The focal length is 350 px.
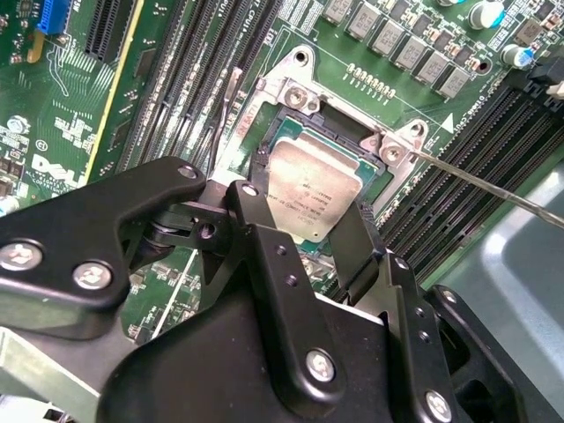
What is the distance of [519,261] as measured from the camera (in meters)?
0.152

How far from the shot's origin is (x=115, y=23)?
0.121 m

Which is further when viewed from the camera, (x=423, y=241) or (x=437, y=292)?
(x=423, y=241)

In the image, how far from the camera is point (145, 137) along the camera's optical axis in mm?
146

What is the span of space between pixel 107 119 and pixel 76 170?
0.195 feet

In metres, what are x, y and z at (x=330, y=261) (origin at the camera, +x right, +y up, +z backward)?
(0.025, -0.027, -0.177)

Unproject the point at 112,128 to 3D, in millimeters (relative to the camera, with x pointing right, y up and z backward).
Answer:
(-60, 29, -123)

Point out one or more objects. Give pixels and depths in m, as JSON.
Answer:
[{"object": "thin locking lever", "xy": [492, 188], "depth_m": 0.102}, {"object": "cpu", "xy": [309, 189], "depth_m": 0.152}]

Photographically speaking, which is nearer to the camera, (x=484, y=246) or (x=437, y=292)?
(x=437, y=292)

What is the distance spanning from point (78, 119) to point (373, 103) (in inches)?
4.86

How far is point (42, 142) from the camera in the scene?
0.153 metres

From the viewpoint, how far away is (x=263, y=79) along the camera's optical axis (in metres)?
0.135

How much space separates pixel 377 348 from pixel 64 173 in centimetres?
15.3

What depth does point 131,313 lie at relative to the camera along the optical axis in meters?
0.204

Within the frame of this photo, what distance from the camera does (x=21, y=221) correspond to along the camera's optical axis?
6.7cm

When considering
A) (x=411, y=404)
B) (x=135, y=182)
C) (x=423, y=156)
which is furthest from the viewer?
(x=423, y=156)

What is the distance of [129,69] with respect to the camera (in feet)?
0.365

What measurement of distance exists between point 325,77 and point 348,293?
8.4 centimetres
